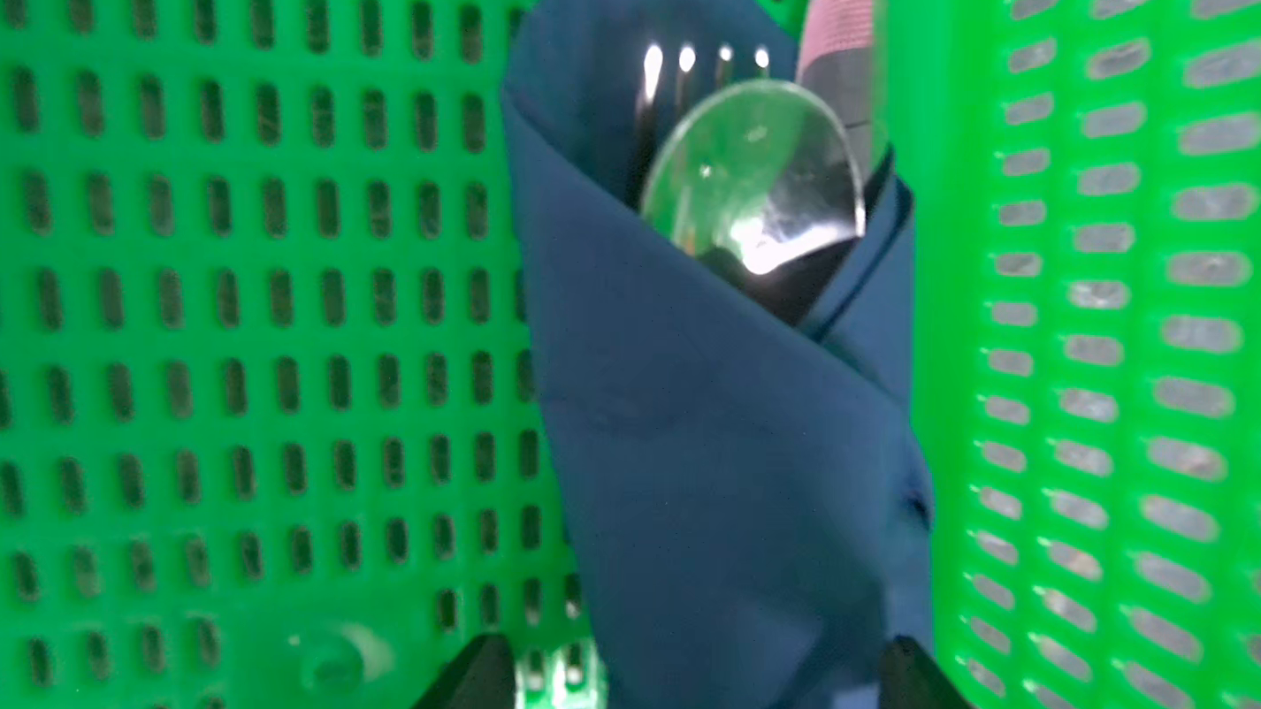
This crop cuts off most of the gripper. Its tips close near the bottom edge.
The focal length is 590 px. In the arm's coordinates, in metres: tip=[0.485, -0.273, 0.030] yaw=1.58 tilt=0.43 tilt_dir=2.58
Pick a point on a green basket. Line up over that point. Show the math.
Green basket: at (1210, 283)
Where the gripper would land: (670, 633)
Error right in the picture: about 0.058 m
Error up in the picture: about 0.058 m
Picture right, in the arm's axes = (cos(yaw), sin(yaw)) = (cos(1.58), sin(1.58)) = (-0.009, 1.000)
Picture up, in the arm's axes = (-sin(yaw), cos(yaw)) = (-1.000, -0.009)
Move = error right * picture right + error up * picture up = 0.058 * (-0.009, 1.000) + 0.058 * (-1.000, -0.009) = (-0.059, 0.057) m
New position = tip + move = (0.485, -0.273) + (-0.059, 0.057) = (0.426, -0.216) m
Distance to move = sqrt((-0.059)^2 + 0.057^2) = 0.082 m
Lined up already (within 0.02 m)? 0.082 >= 0.02, so no
